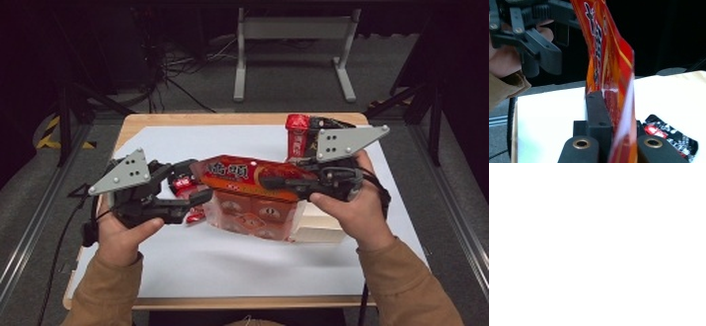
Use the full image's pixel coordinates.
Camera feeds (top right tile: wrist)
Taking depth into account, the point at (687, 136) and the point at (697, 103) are 14.8cm apart.
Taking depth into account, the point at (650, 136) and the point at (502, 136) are 139.4cm apart.
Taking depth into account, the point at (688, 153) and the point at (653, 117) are 9.7cm apart.
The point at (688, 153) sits 40.2cm from the camera.
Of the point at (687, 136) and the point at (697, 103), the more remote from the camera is the point at (697, 103).
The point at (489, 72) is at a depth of 29.2cm.
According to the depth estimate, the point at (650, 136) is 7.4cm from the camera.
